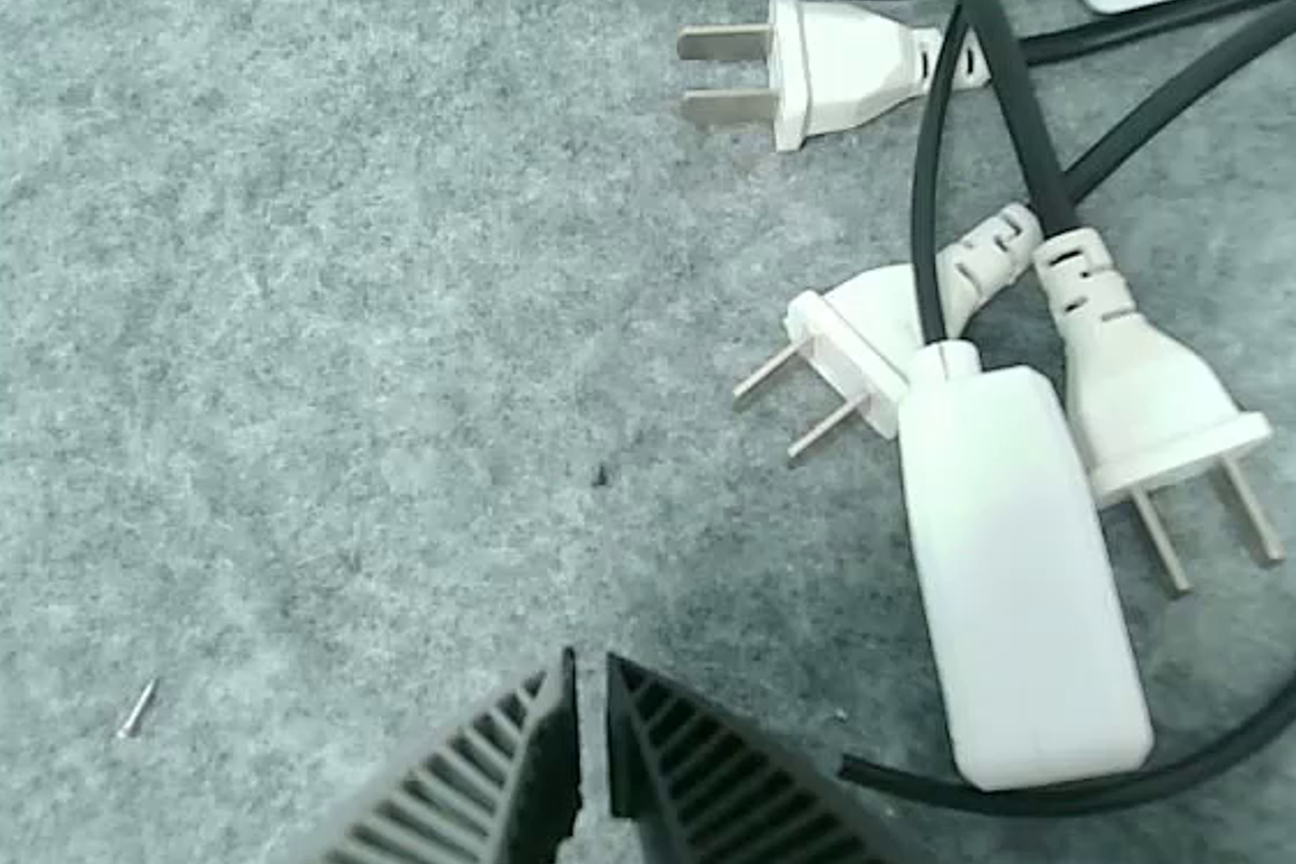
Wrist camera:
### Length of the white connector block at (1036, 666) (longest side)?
5.7cm.

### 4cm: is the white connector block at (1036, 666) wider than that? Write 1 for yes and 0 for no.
0

